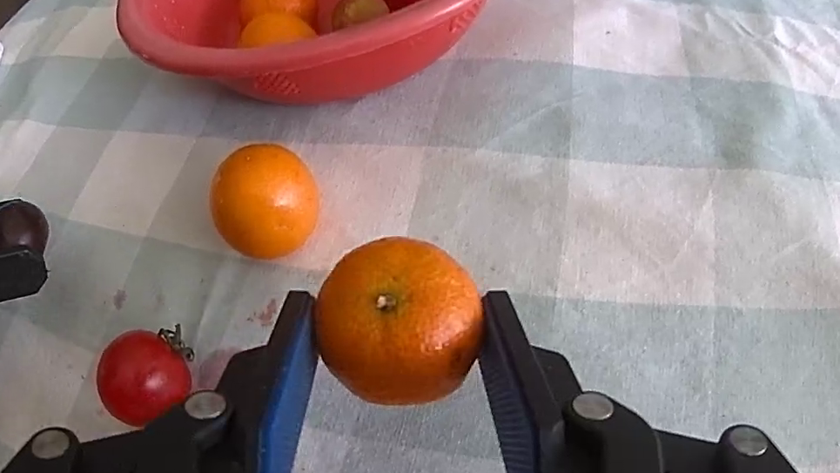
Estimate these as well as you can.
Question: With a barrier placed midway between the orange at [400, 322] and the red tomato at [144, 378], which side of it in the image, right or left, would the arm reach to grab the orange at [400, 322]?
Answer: right

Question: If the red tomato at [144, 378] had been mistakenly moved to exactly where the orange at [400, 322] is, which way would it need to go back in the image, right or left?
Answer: left

